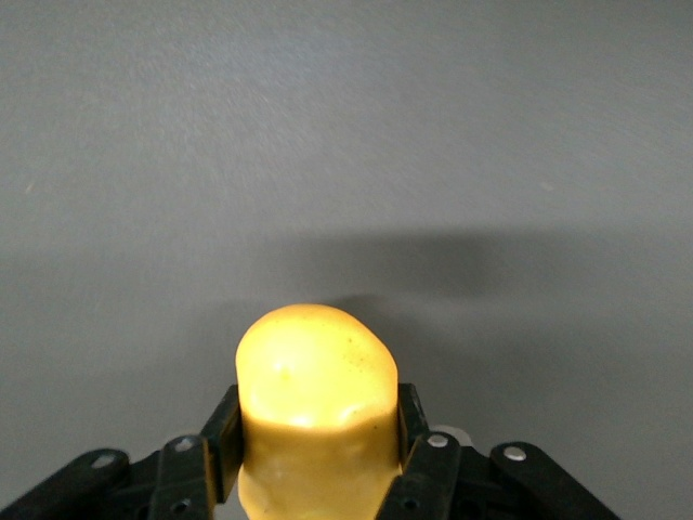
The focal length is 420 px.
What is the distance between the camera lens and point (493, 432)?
0.716ft

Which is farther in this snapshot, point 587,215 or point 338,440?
point 587,215

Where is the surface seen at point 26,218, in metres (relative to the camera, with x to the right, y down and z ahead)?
(-0.156, -0.022, 0.200)

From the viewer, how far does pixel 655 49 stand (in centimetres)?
18.4

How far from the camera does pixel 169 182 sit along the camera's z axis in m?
0.20

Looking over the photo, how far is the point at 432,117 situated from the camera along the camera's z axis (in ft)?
0.62

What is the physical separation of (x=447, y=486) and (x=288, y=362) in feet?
0.21

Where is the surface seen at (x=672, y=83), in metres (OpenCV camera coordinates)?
(0.144, -0.081, 0.186)

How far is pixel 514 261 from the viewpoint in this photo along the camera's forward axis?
20.1cm

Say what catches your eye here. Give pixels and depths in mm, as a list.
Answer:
- potato [314,363]: 137 mm

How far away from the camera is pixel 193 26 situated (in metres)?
0.18

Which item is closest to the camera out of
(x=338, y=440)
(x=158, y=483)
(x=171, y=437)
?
(x=158, y=483)

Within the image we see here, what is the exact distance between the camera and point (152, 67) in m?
0.19

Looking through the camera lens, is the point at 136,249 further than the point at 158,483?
Yes

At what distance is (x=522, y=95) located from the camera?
18.8cm

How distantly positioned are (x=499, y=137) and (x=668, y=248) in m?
0.10

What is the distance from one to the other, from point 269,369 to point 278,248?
77 millimetres
